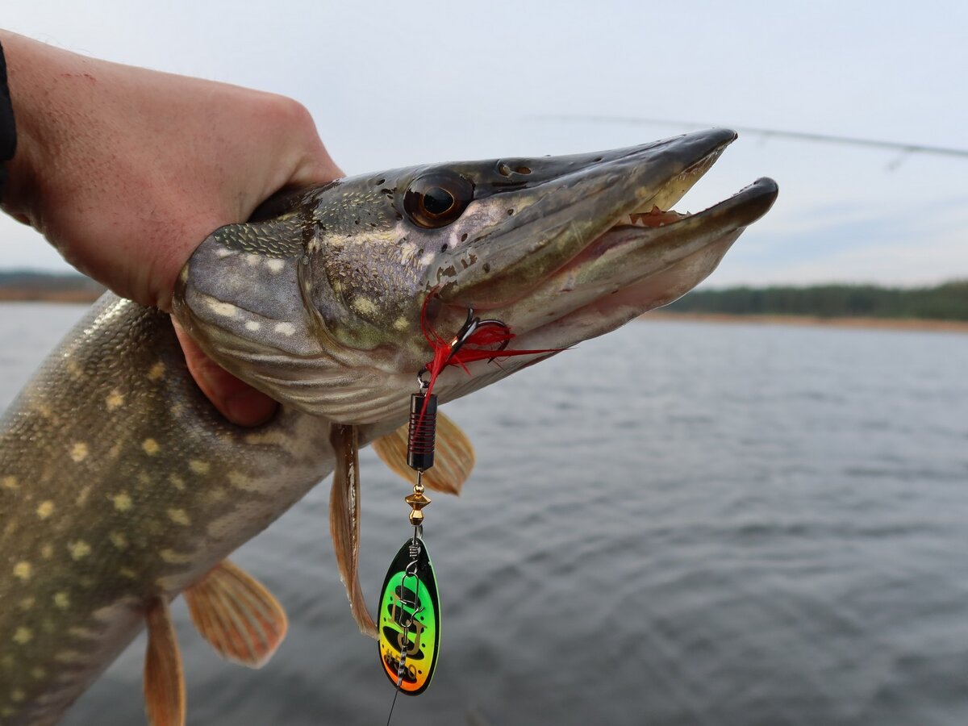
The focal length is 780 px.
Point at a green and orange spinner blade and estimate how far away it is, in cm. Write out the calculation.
Location: (410, 620)
Edge pixels: (410, 539), (410, 694)
Apparent span = 694 - 539 = 155 px
Physical span ≈ 3.5 cm
Distance from the camera = focal length * physical span / apparent span = 780 * 3.5 / 155 = 17.6 cm
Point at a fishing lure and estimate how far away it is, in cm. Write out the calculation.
Location: (411, 558)
Edge pixels: (391, 712), (469, 311)
Apparent span = sqrt((469 - 391)^2 + (712 - 311)^2) = 409 px
Physical span ≈ 9.1 cm
Distance from the camera = focal length * physical span / apparent span = 780 * 9.1 / 409 = 17.4 cm
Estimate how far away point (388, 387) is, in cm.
17.6
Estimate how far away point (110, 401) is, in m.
0.22
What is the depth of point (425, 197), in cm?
16.9
